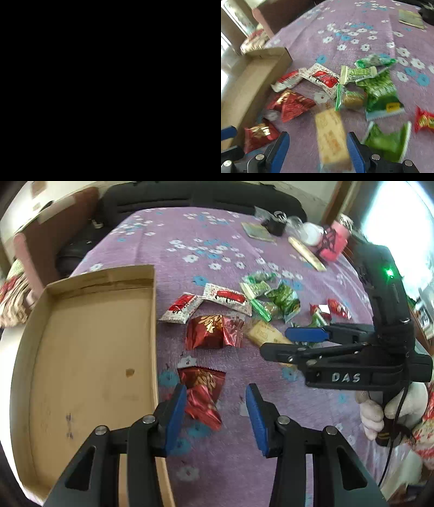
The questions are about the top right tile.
Operator: Answer this for the image: the tan biscuit bar near (333, 140) closer to the camera than pixel (396, 50)? Return a boolean.
Robot: true
Operator: What's the camera depth reading for pixel (248, 36)?
Robot: ~231.8 cm
Operator: which one is more distant pixel (400, 107) or pixel (267, 39)
Robot: pixel (267, 39)
Operator: From this vantage point, how far off is pixel (353, 114)?
Robot: ~14.8 cm
Operator: Which has the larger distance to the camera, pixel (335, 140) or pixel (280, 148)?
Robot: pixel (335, 140)
Operator: Using depth, how far is the tan biscuit bar near (333, 140) from pixel (267, 39)?
Robot: ~166.4 cm
Operator: What's the spatial distance between pixel (353, 114) and pixel (280, 148)?
Robot: ~10.1 cm
